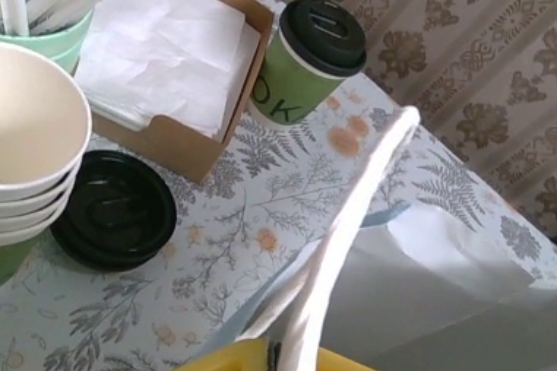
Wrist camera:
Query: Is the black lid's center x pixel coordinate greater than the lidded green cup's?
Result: no
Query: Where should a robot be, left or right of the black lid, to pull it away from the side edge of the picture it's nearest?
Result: right
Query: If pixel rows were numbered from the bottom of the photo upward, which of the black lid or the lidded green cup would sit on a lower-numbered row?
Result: the black lid
